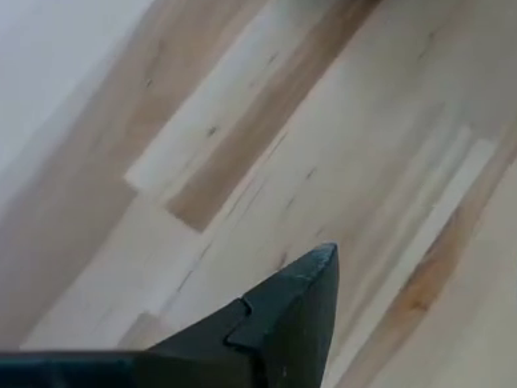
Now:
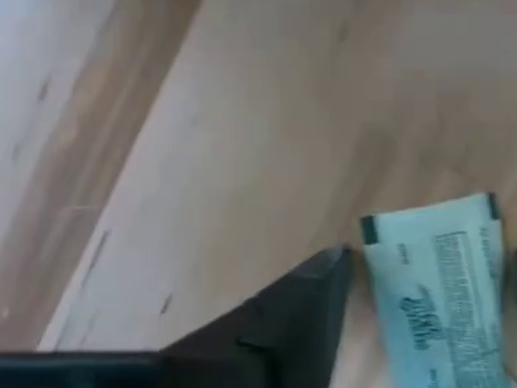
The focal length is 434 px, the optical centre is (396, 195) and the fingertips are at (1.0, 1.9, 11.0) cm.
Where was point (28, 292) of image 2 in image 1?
[237, 156]
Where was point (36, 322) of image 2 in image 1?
[236, 172]
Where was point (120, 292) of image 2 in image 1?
[284, 163]
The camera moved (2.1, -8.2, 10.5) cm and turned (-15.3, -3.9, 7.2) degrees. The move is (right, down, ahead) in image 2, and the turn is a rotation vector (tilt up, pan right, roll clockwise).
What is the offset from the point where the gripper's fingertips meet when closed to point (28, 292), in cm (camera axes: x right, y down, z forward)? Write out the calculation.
Same point in image 1: (237, 156)
Lens distortion: small
Without the rotation = (237, 156) rotated by (15.3, 3.9, -7.2) degrees = (251, 56)
Parallax in y = 56 - 292 = -236 px
Pixels from centre = 56 - 195 = -139 px
Depth = (focal length * move down - pixels from centre * move ahead) / parallax = (434 * (-8.2) - (-139) * 10.5) / (-236) = (-3558.8 - (-1459.5)) / (-236) = -2099.3 / (-236) = 8.9 cm
Right of the camera ~ -7.7 cm
Down from the camera ~ 2.0 cm
Offset = (right, down, depth) - fingertips = (-7.7, 2.0, 8.9) - (1.0, 1.9, 11.0) = (-8.7, 0.1, -2.1) cm
Between the fingers? no
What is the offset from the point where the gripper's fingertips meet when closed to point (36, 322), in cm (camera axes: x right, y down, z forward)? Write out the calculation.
Same point in image 1: (236, 172)
Lens distortion: small
Without the rotation = (236, 172) rotated by (15.3, 3.9, -7.2) degrees = (254, 73)
Parallax in y = 73 - 322 = -249 px
Pixels from centre = 73 - 195 = -122 px
Depth = (focal length * move down - pixels from centre * move ahead) / parallax = (434 * (-8.2) - (-122) * 10.5) / (-249) = (-3558.8 - (-1281)) / (-249) = -2277.8 / (-249) = 9.1 cm
Right of the camera = (x - centre x) * depth / focal length = (36 - 396) * 9.1 / 434 = -7.5 cm
Down from the camera = (y - centre y) * depth / focal length = (322 - 195) * 9.1 / 434 = 2.7 cm
Offset = (right, down, depth) - fingertips = (-7.5, 2.7, 9.1) - (1.0, 1.9, 11.0) = (-8.5, 0.8, -1.9) cm
Between the fingers? no
